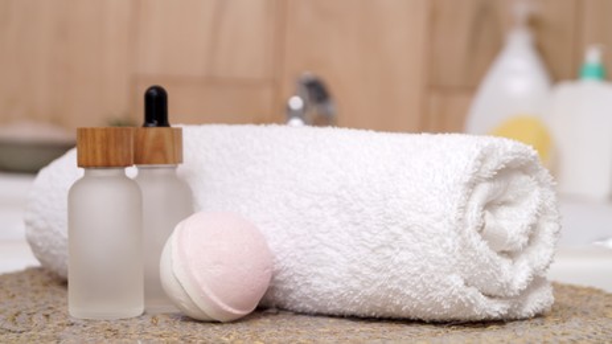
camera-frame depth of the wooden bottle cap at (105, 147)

0.67 m

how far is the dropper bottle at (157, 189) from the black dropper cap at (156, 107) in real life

0.04 m

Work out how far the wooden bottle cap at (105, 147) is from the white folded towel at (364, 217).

0.12 m

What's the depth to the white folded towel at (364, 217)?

0.68 m

